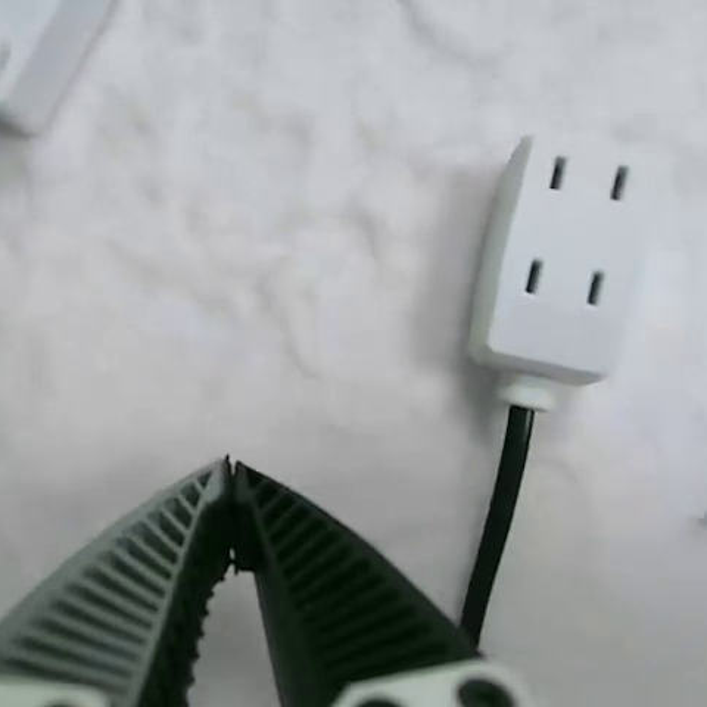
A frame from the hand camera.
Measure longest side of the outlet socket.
0.040 m
